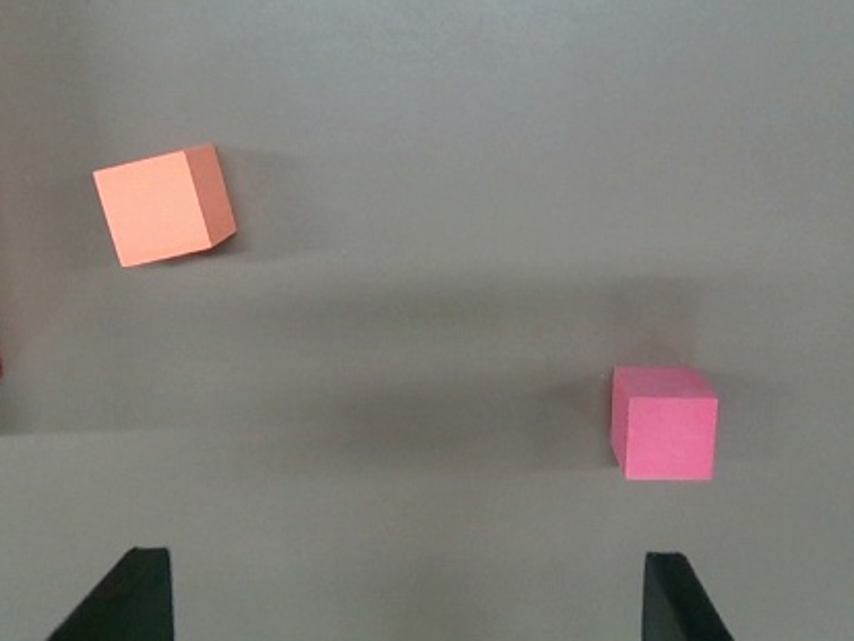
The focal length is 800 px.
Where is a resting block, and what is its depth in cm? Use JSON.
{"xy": [664, 408], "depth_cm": 51.7}
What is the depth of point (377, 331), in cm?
57.3
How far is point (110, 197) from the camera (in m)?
0.491
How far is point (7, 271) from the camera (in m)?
0.565
